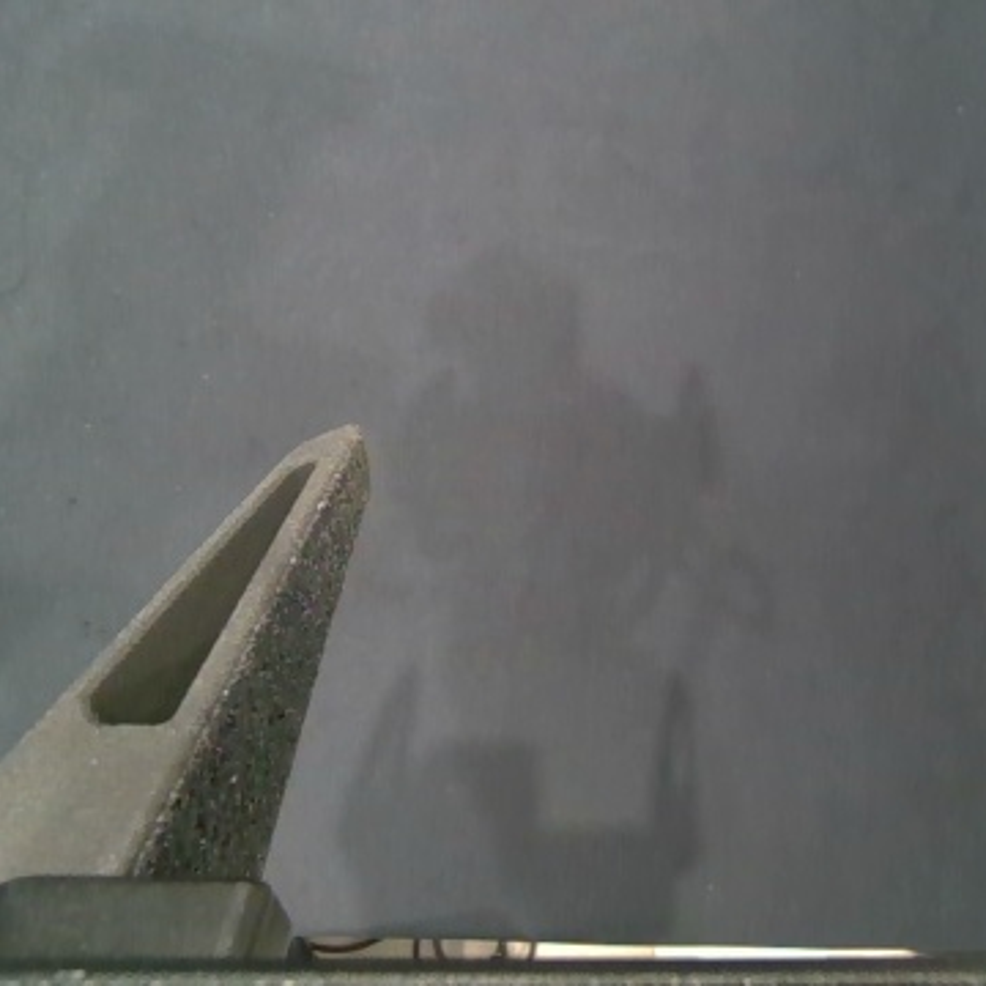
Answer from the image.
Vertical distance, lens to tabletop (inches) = 13.6
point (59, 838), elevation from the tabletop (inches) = 10.5
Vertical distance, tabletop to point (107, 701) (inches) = 10.1
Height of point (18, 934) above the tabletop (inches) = 10.8
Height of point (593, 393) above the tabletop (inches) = 0.0
